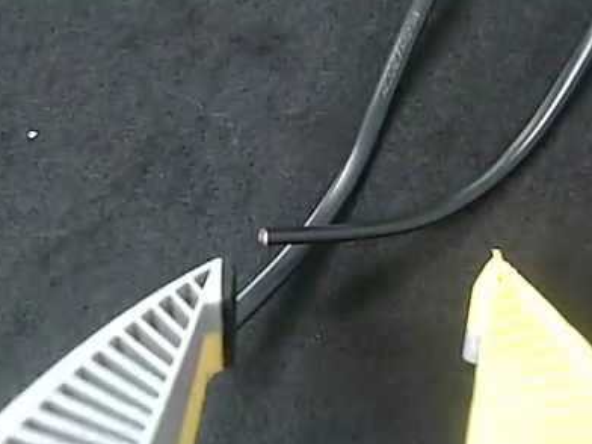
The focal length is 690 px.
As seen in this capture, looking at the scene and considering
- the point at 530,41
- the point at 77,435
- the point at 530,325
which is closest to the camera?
the point at 77,435

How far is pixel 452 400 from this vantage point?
0.480 feet

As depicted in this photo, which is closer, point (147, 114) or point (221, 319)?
point (221, 319)

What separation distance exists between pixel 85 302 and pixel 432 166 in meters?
0.086

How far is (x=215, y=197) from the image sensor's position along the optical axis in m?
0.160

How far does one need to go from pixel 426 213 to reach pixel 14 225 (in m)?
0.099

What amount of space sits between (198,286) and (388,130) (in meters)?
0.065

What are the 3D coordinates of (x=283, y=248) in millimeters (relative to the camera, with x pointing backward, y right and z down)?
(-156, -3, 6)

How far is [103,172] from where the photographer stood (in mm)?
165

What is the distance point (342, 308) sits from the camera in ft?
0.500

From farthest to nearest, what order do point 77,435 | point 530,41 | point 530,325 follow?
point 530,41 → point 530,325 → point 77,435

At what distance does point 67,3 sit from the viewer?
17.4 centimetres

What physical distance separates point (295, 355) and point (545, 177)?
0.217ft

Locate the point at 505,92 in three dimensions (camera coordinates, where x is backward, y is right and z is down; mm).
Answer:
(-155, 47, -29)

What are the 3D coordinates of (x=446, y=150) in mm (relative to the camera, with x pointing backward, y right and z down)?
(-154, 34, -16)

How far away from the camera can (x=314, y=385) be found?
0.494 ft

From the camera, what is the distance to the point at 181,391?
9.8 centimetres

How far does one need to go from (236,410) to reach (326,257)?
3.8 cm

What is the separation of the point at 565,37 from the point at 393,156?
0.153 ft

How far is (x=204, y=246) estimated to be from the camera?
15.9 centimetres

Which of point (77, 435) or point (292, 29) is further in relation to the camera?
point (292, 29)

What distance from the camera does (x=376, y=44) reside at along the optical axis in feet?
0.527
